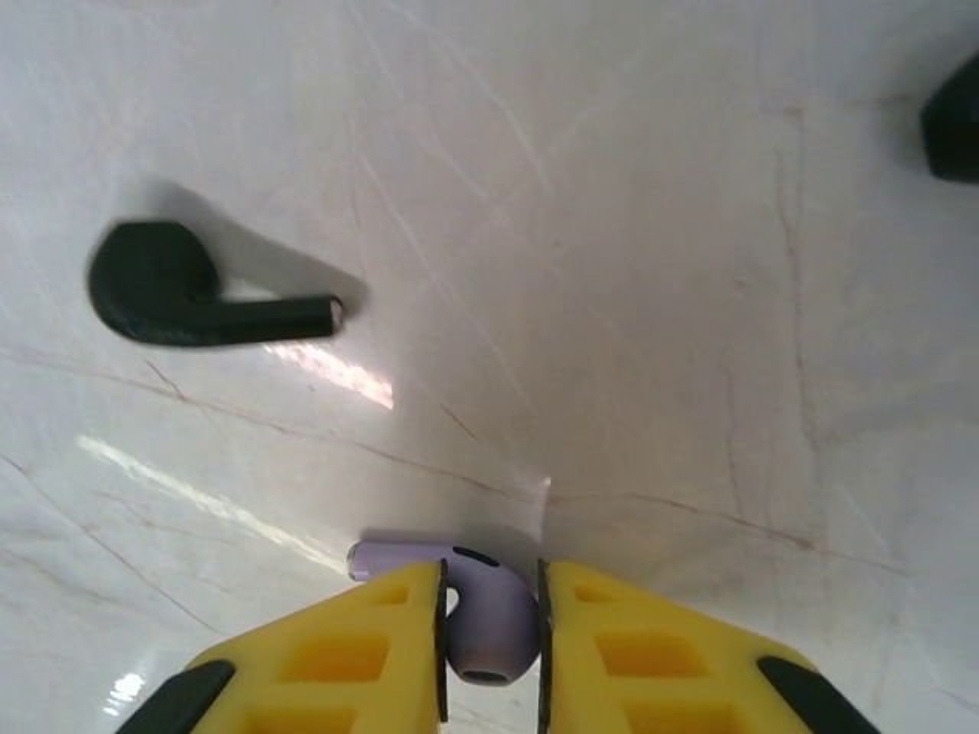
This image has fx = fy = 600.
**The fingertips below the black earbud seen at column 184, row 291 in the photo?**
Yes.

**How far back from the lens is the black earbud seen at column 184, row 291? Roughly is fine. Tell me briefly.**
Estimated at 0.08 meters.

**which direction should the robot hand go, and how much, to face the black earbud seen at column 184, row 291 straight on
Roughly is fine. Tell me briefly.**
0.04 meters to the left and 0.05 meters up, roughly.

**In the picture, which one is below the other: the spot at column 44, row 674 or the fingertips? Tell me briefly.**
The spot at column 44, row 674 appears below the fingertips in the picture.

